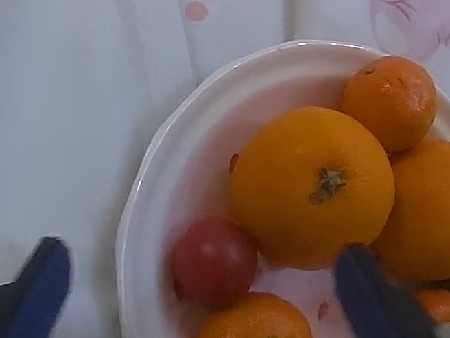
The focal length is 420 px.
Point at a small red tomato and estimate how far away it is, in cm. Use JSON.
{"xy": [212, 254], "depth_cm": 14.2}
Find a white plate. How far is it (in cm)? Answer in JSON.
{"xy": [182, 183], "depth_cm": 16.0}
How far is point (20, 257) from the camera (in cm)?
13.9
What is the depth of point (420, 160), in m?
0.16
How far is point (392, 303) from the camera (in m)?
0.08
